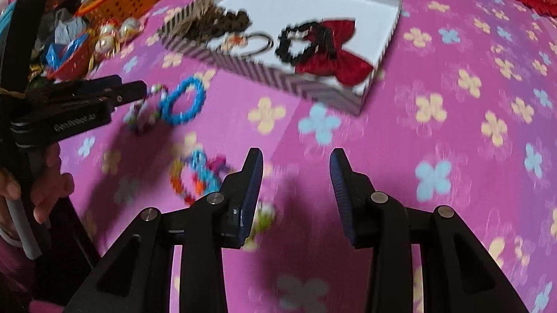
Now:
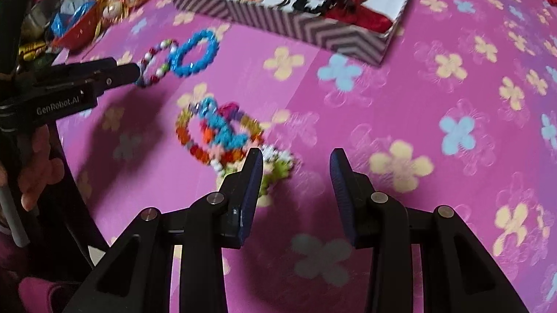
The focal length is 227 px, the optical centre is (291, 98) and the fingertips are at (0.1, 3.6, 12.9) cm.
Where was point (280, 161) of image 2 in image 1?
[264, 213]
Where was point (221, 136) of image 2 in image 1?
[211, 189]
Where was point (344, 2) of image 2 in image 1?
[325, 48]
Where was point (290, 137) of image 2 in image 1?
[273, 190]
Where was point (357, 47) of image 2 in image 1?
[335, 99]
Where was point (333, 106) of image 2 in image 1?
[312, 161]
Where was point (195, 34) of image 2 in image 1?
[183, 81]
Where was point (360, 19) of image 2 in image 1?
[340, 67]
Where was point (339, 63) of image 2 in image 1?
[319, 114]
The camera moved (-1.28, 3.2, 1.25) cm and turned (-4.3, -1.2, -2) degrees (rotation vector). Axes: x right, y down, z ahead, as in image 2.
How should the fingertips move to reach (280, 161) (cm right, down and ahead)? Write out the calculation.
Same point in image 1: (264, 213)
Lens distortion: too large to triangulate
Depth ≈ 14.8 cm
Right of the camera = (x - centre x) × depth / focal length = (280 - 291) × 14.8 / 227 = -0.7 cm
Down from the camera = (y - centre y) × depth / focal length = (161 - 98) × 14.8 / 227 = 4.1 cm
Offset = (right, down, depth) - fingertips = (-0.7, 4.1, 14.8) - (0.1, 3.6, 12.9) = (-0.8, 0.5, 1.9) cm
Would closing now pinch that exact spot? no
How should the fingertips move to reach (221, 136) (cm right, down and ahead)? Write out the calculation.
Same point in image 1: (211, 189)
Lens distortion: too large to triangulate
Depth ≈ 16.2 cm
Right of the camera ≈ -5.3 cm
Down from the camera ≈ 2.9 cm
Offset = (right, down, depth) - fingertips = (-5.3, 2.9, 16.2) - (0.1, 3.6, 12.9) = (-5.4, -0.7, 3.3) cm
Would closing now pinch that exact spot? no
